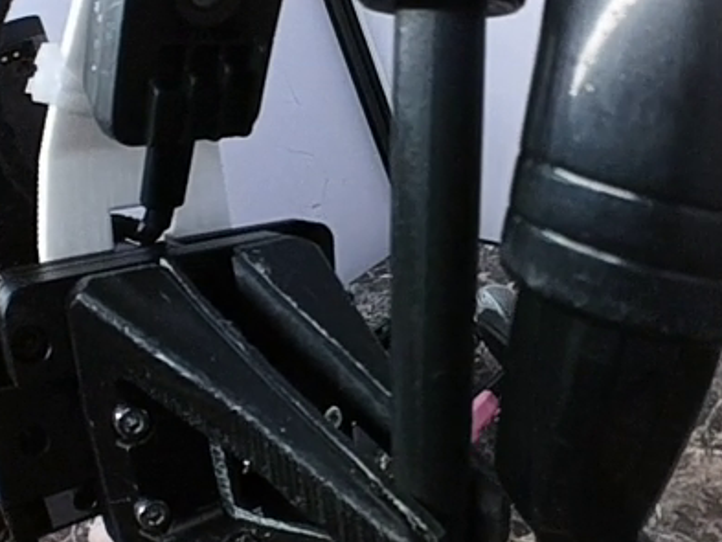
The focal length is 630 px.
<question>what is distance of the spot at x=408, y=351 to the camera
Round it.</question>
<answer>Around 3 in</answer>
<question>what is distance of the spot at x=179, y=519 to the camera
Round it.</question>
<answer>Around 5 in</answer>
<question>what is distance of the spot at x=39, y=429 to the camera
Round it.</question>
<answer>Around 5 in</answer>
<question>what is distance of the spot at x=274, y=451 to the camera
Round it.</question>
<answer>Around 4 in</answer>
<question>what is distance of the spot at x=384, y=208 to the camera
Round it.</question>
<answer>Around 40 in</answer>
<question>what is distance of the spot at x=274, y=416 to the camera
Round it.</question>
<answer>Around 4 in</answer>
